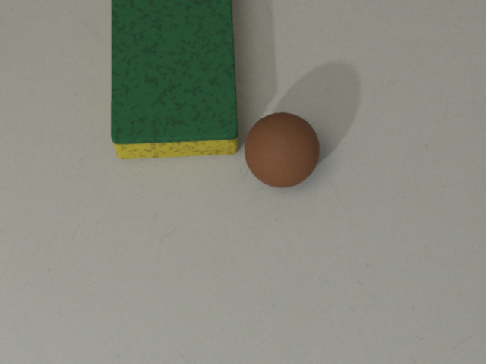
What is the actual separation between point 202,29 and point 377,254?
15.4cm

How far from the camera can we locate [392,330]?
49.0 cm

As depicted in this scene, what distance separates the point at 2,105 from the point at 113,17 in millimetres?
80

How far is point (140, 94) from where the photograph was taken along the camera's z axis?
1.666 feet

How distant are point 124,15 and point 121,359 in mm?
186

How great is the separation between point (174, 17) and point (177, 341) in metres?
0.18

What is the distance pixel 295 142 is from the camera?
486 millimetres

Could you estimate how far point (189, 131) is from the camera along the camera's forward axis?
50.0 centimetres

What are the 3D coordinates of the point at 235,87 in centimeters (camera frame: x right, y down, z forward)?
(-0.4, -5.0, 51.0)

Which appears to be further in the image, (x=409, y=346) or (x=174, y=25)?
(x=174, y=25)

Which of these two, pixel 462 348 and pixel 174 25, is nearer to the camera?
pixel 462 348

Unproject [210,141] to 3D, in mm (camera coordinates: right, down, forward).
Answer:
(-17, -21, 506)

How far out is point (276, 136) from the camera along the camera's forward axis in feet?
1.59

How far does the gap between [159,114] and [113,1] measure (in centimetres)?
7.4

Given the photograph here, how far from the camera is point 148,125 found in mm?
502

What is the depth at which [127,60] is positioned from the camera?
0.52m

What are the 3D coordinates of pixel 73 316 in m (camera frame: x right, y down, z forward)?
(-0.087, 0.069, 0.493)

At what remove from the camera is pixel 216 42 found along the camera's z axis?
1.702 ft

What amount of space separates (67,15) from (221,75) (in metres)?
0.11

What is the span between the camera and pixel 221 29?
0.52 m
